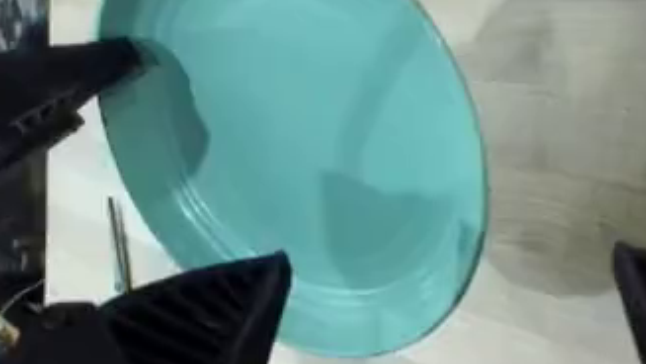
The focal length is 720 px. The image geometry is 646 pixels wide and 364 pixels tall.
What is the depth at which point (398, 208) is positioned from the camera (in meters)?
0.265

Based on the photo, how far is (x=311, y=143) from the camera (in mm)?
285

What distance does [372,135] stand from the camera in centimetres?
26.2

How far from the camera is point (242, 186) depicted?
1.042 feet

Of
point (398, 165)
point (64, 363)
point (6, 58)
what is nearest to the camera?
point (64, 363)

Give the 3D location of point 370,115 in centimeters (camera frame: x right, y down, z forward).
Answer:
(1.7, -2.4, 25.8)

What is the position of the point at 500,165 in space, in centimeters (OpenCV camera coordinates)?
(10.2, -1.0, 40.6)

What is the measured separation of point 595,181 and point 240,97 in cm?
18.6

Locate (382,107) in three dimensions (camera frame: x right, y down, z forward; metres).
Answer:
(0.021, -0.026, 0.251)

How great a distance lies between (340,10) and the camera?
24.5 centimetres

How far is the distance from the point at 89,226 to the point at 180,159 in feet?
1.842

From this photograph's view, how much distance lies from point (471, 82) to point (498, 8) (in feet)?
0.149

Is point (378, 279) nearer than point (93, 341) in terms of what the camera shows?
No

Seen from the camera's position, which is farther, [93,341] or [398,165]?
[398,165]

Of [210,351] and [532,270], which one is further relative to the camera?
[532,270]

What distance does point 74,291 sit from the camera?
0.892m

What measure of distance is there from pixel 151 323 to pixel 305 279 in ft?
0.479

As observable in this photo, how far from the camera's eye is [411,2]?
0.694ft

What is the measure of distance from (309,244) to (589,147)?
0.160 metres

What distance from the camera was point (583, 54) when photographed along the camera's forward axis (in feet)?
1.185

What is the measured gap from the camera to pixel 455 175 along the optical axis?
23.3 cm

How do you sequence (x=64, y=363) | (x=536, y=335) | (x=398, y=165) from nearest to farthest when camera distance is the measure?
1. (x=64, y=363)
2. (x=398, y=165)
3. (x=536, y=335)

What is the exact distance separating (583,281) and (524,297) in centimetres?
4.1
